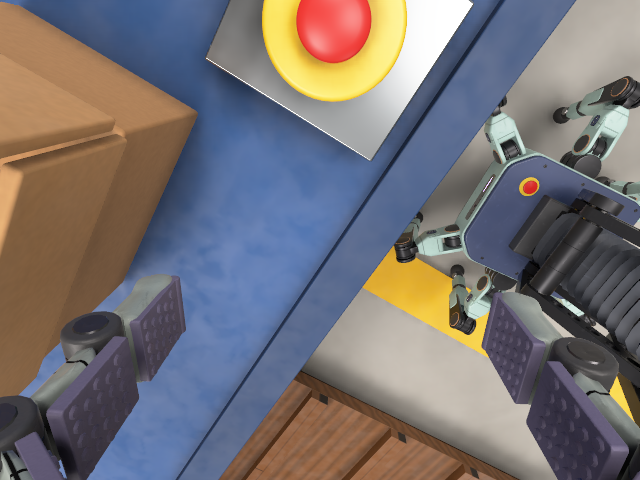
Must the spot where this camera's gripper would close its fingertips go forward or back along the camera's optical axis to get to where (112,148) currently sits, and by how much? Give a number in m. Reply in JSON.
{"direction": "forward", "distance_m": 0.063}

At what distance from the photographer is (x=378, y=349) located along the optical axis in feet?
5.023

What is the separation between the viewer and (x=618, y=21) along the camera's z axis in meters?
1.069

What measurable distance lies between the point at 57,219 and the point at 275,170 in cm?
19.8

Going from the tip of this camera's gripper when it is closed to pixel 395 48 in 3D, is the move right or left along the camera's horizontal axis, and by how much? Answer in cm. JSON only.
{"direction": "right", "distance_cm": 4.2}

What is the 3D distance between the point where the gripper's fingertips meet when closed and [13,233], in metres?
0.133

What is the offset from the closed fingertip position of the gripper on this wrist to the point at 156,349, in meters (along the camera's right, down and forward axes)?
(-0.055, 0.009, -0.018)

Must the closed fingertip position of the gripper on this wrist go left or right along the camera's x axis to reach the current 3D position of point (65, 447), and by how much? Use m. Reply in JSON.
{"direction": "left", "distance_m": 0.059}

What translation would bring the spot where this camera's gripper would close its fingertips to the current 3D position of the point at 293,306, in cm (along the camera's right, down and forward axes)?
(-3.2, 4.5, 26.9)

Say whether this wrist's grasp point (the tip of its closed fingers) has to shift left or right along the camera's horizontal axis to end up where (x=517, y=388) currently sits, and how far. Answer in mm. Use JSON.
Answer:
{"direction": "right", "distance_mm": 53}

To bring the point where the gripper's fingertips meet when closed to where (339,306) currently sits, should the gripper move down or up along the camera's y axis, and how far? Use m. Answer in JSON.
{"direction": "down", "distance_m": 0.042}

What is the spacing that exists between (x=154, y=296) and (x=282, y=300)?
0.294m

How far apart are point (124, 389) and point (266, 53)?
257 mm

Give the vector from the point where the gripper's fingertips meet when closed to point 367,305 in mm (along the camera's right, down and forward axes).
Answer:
(173, 220, 1317)

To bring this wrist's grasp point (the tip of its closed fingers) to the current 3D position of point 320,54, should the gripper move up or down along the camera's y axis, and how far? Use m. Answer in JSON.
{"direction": "up", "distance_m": 0.135}

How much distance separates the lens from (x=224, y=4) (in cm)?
30.7

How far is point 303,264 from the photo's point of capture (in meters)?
0.393

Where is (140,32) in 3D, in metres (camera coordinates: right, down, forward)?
(-0.146, -0.169, 0.317)

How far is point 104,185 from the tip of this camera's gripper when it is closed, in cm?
15.7

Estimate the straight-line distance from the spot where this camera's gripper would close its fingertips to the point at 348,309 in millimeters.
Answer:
1352
